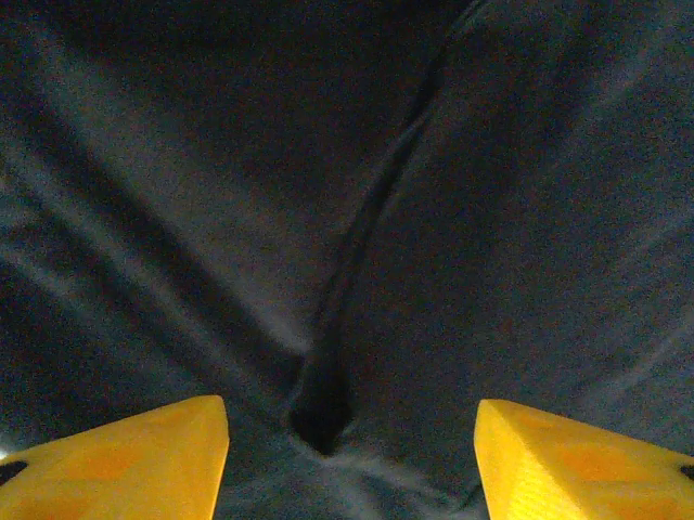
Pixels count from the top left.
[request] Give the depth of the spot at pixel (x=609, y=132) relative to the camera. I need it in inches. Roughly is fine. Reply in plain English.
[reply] In this image, the depth of the spot at pixel (x=609, y=132) is roughly 6 inches.
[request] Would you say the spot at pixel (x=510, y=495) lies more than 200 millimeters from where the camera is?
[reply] Nope.
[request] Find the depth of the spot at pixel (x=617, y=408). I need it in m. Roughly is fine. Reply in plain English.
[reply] Relative to the camera, the spot at pixel (x=617, y=408) sits at a depth of 0.22 meters.
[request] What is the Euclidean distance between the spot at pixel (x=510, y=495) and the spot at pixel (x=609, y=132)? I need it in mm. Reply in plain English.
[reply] The Euclidean distance from the spot at pixel (x=510, y=495) to the spot at pixel (x=609, y=132) measures 140 millimeters.
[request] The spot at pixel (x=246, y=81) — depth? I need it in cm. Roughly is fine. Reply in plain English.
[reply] The distance from the camera to the spot at pixel (x=246, y=81) is 11 centimeters.
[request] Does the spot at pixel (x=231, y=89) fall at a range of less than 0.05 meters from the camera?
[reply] Nope.
